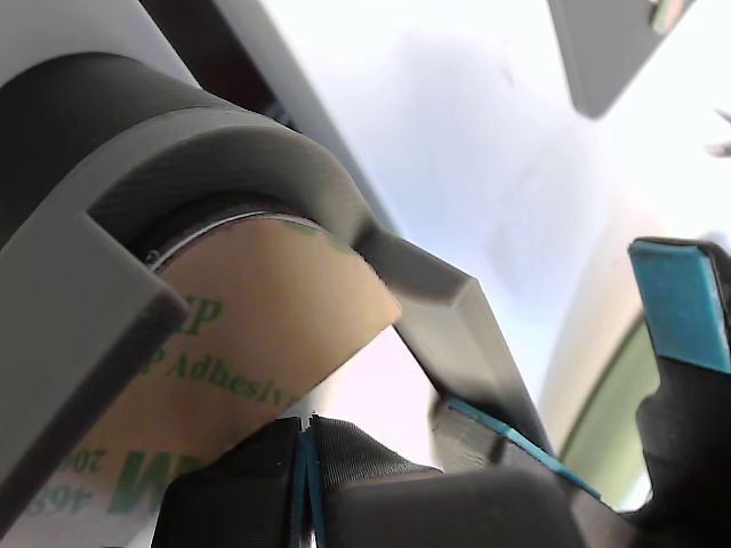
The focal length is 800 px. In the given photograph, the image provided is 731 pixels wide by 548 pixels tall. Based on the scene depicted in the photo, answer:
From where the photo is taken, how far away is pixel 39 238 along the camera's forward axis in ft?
0.296

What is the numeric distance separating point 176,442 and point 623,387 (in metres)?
0.458

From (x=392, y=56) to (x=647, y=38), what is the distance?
17.9cm

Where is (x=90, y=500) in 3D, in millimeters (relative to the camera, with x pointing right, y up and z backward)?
(-41, -30, -101)

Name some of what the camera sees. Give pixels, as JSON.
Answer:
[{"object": "film", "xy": [252, 332]}]

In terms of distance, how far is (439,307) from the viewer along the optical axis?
121 millimetres

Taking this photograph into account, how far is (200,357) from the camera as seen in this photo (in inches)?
4.16

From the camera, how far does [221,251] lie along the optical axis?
0.100 m

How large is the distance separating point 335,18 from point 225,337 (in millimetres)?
144

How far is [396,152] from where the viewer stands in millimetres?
269

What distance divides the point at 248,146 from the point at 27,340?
41mm

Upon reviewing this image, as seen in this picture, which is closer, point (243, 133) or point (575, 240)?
point (243, 133)

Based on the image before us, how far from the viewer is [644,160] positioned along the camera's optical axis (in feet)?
1.360

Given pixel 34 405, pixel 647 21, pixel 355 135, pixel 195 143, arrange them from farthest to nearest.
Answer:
pixel 647 21
pixel 355 135
pixel 195 143
pixel 34 405

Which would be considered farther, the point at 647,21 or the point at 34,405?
the point at 647,21

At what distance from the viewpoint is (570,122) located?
0.340 m

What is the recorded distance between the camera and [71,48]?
13.3cm

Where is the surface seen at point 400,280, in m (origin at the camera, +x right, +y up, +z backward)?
(0.003, 0.002, -0.124)
